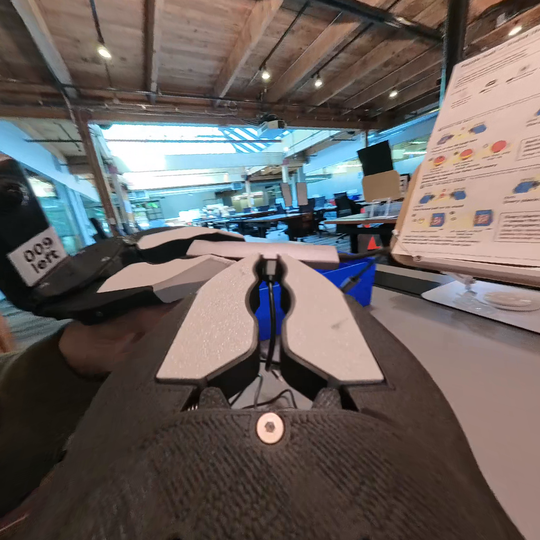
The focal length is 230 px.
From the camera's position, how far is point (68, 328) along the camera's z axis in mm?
184

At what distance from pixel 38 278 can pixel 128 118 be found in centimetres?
572.9

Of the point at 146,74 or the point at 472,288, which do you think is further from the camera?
the point at 146,74

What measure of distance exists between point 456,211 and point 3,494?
0.653 m

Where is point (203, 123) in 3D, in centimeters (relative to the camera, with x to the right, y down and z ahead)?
(-146.5, -323.7, 499.1)

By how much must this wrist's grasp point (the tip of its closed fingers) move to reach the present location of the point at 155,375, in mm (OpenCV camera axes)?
(-33, 38, -80)

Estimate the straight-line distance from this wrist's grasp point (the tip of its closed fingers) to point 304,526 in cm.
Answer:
11.8

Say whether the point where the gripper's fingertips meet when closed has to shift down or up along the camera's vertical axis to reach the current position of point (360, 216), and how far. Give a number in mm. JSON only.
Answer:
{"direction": "up", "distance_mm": 556}

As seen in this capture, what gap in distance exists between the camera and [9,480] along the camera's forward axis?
0.184 meters

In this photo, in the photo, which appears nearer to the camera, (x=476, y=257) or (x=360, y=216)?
(x=476, y=257)

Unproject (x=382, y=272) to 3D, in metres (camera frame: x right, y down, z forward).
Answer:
(0.341, 0.007, 0.685)

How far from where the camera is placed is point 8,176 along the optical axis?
13.9 centimetres

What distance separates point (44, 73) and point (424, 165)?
570.6 centimetres

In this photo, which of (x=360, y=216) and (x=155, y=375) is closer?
(x=155, y=375)

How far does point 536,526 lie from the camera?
155 mm

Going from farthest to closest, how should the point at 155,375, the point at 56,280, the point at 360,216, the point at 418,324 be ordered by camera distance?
the point at 360,216
the point at 418,324
the point at 56,280
the point at 155,375

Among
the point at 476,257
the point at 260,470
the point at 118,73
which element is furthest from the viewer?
the point at 118,73

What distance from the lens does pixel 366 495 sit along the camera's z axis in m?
0.041

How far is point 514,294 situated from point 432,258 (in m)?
0.195

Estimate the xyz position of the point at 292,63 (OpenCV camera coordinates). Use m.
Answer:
(0.431, -3.881, 4.256)

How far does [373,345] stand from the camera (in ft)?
0.241

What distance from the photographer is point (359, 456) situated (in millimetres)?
46

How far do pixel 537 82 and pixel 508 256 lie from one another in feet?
0.956

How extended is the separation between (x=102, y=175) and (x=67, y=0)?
2413 mm

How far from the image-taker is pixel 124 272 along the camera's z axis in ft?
0.514

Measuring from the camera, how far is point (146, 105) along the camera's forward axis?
4365 millimetres

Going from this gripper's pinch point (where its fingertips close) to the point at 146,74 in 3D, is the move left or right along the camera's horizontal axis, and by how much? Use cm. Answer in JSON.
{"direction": "left", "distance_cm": 217.0}
